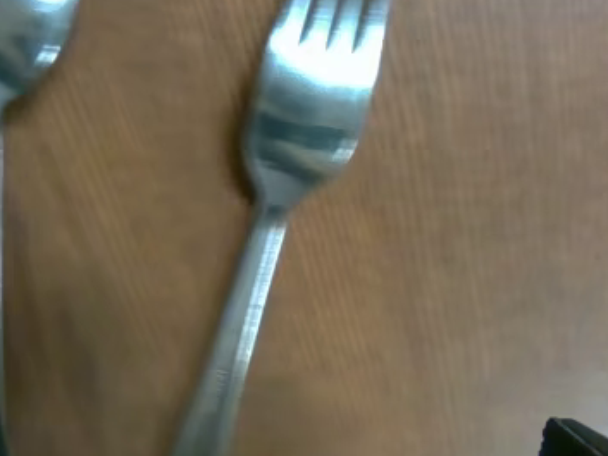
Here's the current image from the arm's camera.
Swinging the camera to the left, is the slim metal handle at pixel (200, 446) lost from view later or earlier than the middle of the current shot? later
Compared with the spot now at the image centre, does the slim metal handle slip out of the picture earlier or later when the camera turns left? later
